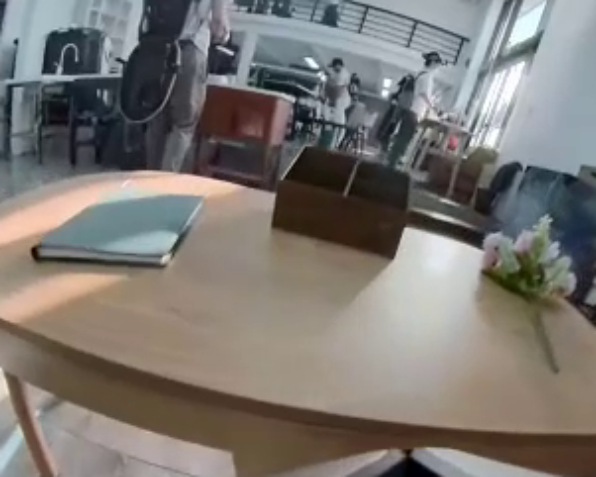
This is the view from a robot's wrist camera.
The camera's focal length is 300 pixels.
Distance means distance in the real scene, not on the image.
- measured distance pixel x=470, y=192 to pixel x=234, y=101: 251.7 centimetres
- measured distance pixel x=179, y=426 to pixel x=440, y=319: 26.1 centimetres
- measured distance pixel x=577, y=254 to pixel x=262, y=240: 163.0 centimetres
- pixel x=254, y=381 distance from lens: 18.6 centimetres
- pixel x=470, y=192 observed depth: 298.1 centimetres
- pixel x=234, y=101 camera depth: 219.0 centimetres
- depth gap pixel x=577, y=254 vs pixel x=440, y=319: 82.4 centimetres
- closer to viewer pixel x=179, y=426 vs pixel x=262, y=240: Pixel x=179, y=426
